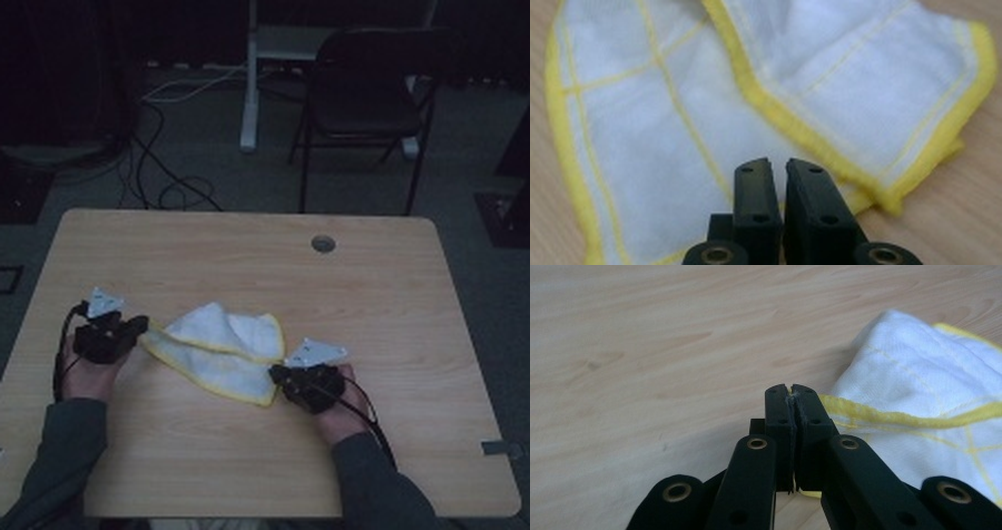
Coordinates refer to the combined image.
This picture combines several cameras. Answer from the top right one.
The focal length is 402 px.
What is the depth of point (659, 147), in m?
0.13
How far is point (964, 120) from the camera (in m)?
0.13
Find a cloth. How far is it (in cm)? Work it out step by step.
Pixel: (652, 113)
Edges: (555, 135), (958, 135)
Size in pixels = 958 - 555 = 403 px
Physical size: about 13.2 cm
Distance = focal length * physical size / size in pixels = 402 * 13.2 / 403 = 13.2 cm
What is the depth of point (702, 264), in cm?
6.9
